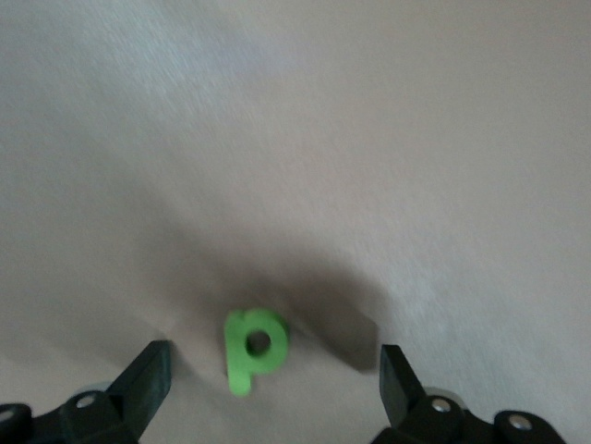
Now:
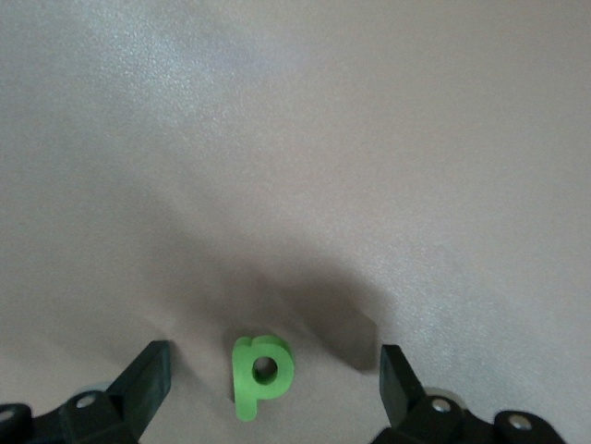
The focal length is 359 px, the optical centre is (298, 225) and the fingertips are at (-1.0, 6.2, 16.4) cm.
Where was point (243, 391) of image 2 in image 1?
[236, 365]
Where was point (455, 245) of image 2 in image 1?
[452, 240]
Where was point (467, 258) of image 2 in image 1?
[465, 253]
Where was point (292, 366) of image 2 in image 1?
[286, 341]
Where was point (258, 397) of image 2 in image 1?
[251, 371]
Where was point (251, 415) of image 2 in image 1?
[245, 389]
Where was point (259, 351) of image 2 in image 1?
[251, 324]
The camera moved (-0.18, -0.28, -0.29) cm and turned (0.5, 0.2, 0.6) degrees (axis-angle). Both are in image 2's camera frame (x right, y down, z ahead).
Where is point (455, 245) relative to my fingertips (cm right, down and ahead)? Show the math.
Match in image 1: (452, 240)
Lens distortion: small
Without the rotation = (452, 240) rotated by (-0.5, -0.2, -0.6) degrees = (451, 242)
Shift in x = 451 − 455 = -4 px, too small to triangulate
Depth ≈ 15.4 cm
Right of the camera = (x − centre x) × depth / focal length = (455 − 298) × 15.4 / 359 = 6.7 cm
Down from the camera = (y − centre y) × depth / focal length = (245 − 225) × 15.4 / 359 = 0.9 cm
Offset = (right, down, depth) − fingertips = (6.7, 0.9, 15.4) − (-1.0, 6.2, 16.4) = (7.7, -5.3, -1.0) cm
Between the fingers? no
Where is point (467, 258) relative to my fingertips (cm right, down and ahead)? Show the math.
Match in image 1: (465, 253)
Lens distortion: small
Without the rotation = (465, 253) rotated by (-0.5, -0.2, -0.6) degrees = (464, 254)
Shift in y = 254 − 258 = -4 px, too small to triangulate
Depth ≈ 15.5 cm
Right of the camera = (x − centre x) × depth / focal length = (467 − 298) × 15.5 / 359 = 7.3 cm
Down from the camera = (y − centre y) × depth / focal length = (258 − 225) × 15.5 / 359 = 1.4 cm
Offset = (right, down, depth) − fingertips = (7.3, 1.4, 15.5) − (-1.0, 6.2, 16.4) = (8.3, -4.8, -0.9) cm
Between the fingers? no
